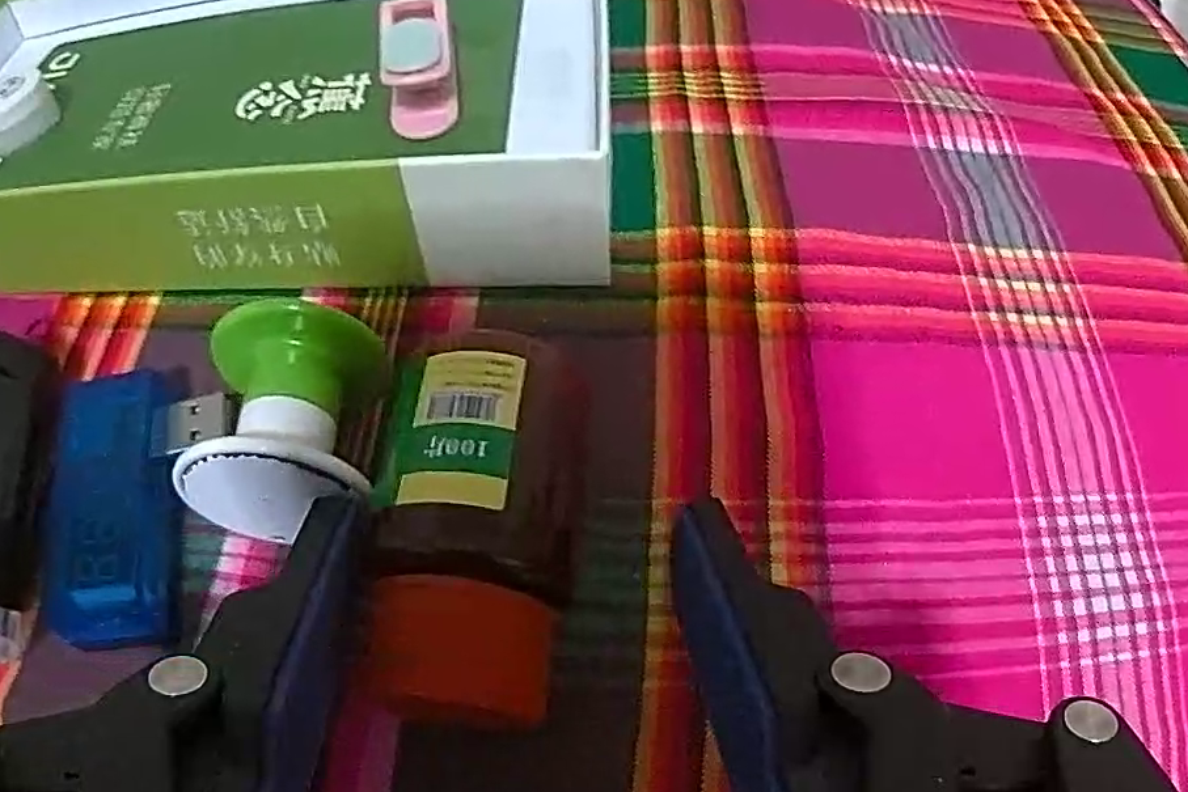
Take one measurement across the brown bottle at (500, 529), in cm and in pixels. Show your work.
Physical size ~ 2.7 cm
Edge pixels: (378, 517), (572, 537)
Apparent size = sqrt((572 - 378)**2 + (537 - 517)**2) = 195 px
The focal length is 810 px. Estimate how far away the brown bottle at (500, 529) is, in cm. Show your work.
Distance = focal length * physical size / apparent size = 810 * 2.7 / 195 = 11.2 cm
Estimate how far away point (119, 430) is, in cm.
13.7
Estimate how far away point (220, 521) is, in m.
0.129
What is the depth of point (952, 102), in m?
0.193
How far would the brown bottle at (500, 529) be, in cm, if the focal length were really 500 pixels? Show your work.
Distance = focal length * physical size / apparent size = 500 * 2.7 / 195 = 6.9 cm
